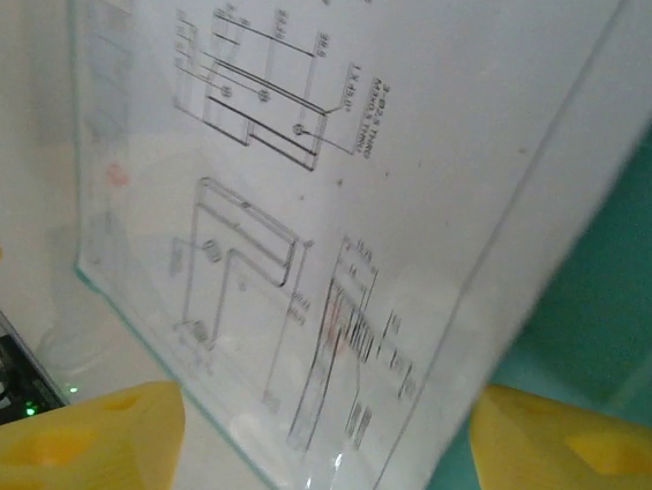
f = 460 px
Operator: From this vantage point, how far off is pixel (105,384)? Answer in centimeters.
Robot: 29 centimeters
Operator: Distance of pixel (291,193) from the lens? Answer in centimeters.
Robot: 13 centimeters
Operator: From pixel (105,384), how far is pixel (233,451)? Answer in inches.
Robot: 5 inches
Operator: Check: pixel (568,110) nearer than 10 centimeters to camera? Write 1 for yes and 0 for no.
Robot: 1
